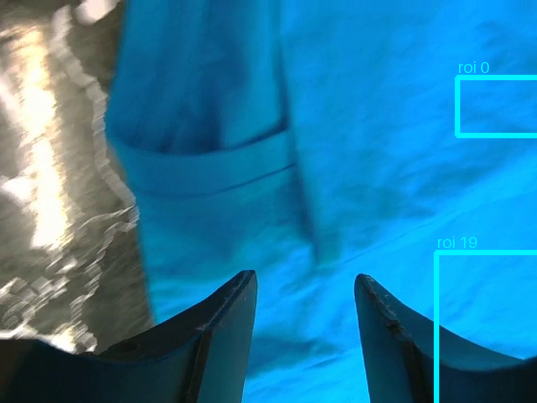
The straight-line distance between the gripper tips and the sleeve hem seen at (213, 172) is 55 millimetres.
